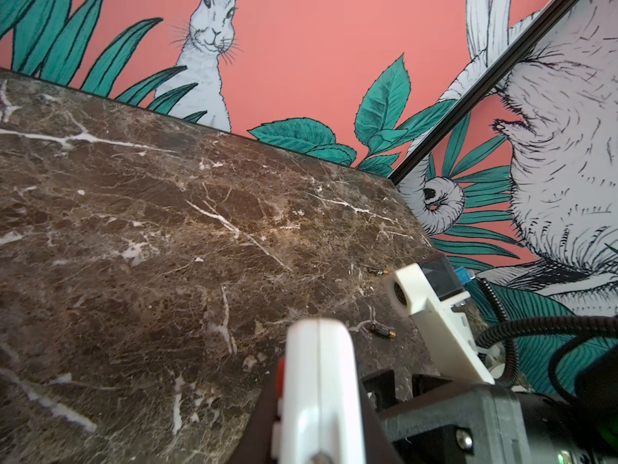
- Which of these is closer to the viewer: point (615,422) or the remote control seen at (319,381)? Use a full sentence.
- Comparing point (615,422) and the remote control seen at (319,381), the smaller distance from the camera belongs to the remote control seen at (319,381).
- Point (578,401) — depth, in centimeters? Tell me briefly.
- Point (578,401) appears at a camera distance of 16.2 centimeters.
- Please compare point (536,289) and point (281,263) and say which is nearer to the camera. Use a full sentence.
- Of point (536,289) and point (281,263), the lower depth value goes to point (281,263).
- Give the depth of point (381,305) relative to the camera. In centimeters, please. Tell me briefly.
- Looking through the camera, point (381,305) is about 44.8 centimeters away.
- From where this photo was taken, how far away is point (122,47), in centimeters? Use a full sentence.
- Relative to the camera, point (122,47) sits at a depth of 36.5 centimeters.
